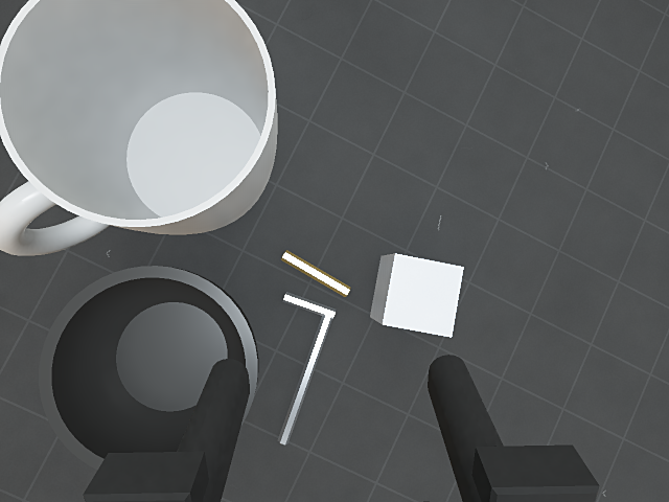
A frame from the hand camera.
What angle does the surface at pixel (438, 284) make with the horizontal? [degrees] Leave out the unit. 0
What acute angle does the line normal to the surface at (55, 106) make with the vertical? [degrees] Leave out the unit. 88
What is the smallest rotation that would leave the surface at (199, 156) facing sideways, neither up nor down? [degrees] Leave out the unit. 90
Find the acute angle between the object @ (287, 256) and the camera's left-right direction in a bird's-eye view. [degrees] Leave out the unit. 30
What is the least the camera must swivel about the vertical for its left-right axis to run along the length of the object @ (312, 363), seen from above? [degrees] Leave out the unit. 70
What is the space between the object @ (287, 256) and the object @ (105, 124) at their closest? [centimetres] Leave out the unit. 2.6
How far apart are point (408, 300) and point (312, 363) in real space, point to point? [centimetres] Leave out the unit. 5.6
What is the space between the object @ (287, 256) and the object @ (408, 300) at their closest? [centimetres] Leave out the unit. 1.2
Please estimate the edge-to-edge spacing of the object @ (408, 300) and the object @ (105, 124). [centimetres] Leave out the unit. 6.1
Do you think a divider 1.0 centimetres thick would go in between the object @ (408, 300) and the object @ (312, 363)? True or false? True
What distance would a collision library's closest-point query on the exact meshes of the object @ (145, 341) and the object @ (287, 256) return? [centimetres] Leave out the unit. 3.2
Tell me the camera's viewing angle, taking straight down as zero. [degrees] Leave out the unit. 6
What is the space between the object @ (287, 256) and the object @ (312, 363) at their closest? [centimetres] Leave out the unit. 0.7
